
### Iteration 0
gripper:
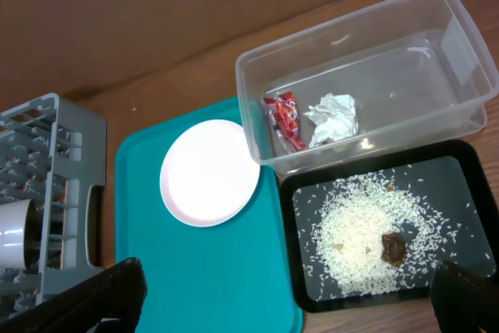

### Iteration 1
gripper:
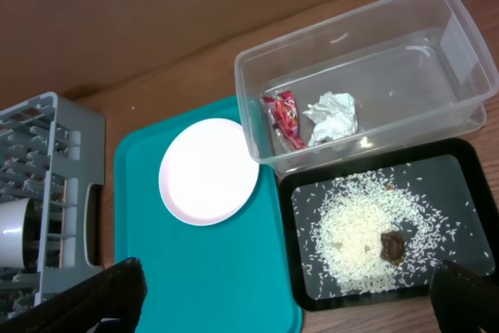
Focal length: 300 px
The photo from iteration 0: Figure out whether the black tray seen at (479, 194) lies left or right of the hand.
To line up with the black tray seen at (479, 194), the gripper must shift right.

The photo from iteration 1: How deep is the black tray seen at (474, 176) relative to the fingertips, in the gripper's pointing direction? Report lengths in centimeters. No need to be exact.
The forward distance from the fingertips along the gripper's axis to the black tray seen at (474, 176) is 28 cm.

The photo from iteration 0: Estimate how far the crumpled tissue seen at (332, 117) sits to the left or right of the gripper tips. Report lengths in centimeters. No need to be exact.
Taken left-right from the claw, the crumpled tissue seen at (332, 117) is located 6 cm to the right.

